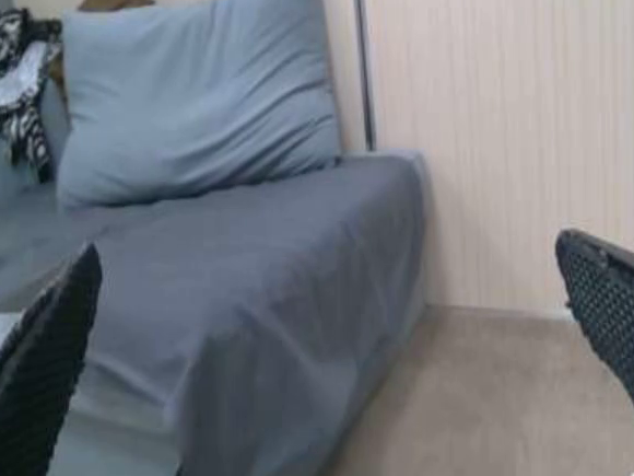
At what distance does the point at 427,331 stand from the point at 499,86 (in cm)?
42.3

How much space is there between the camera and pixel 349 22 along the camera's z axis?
3.980 ft

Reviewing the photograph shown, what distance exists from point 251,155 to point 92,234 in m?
0.35

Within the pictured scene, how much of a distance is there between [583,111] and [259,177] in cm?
64.2

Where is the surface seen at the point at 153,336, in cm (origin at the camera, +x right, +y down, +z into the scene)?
(-16.2, 7.4, 52.3)

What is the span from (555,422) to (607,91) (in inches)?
18.98

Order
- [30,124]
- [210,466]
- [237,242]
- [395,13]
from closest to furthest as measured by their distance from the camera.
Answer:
[210,466]
[237,242]
[395,13]
[30,124]

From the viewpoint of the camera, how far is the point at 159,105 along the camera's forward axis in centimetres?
117.4

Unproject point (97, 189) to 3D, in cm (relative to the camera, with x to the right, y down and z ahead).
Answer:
(-48.8, -8.1, 116.1)

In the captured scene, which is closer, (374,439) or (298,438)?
(298,438)

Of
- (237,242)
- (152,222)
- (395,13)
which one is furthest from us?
(395,13)

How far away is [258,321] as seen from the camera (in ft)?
1.91

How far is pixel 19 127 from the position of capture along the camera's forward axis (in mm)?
1571

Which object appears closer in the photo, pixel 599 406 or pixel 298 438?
pixel 298 438

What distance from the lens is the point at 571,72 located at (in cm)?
104.1

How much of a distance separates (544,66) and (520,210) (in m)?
0.23

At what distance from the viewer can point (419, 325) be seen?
1.25 meters

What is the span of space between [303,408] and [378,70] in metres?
0.74

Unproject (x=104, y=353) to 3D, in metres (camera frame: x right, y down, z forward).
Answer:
(-0.223, 0.092, 0.548)

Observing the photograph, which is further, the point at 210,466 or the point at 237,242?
the point at 237,242

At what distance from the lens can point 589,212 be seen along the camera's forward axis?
42.86 inches

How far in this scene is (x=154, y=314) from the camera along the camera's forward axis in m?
0.55

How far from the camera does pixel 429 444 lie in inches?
33.95
